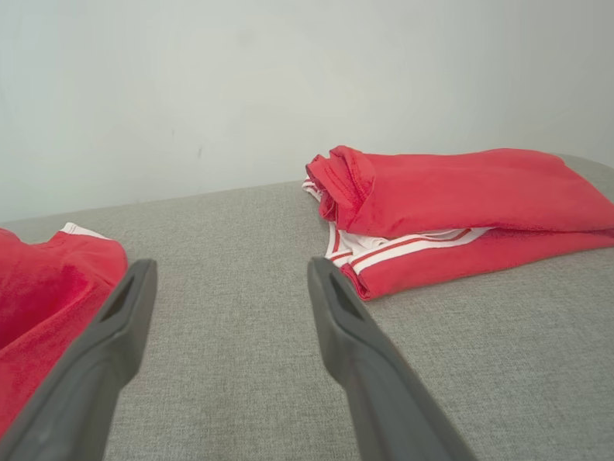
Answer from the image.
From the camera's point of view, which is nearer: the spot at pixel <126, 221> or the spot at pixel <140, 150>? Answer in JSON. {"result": "spot at pixel <126, 221>"}
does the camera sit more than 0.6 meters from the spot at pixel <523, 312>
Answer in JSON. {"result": false}
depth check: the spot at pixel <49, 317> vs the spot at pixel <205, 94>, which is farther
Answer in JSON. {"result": "spot at pixel <205, 94>"}
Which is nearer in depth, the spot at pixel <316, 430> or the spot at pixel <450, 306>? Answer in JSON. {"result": "spot at pixel <316, 430>"}
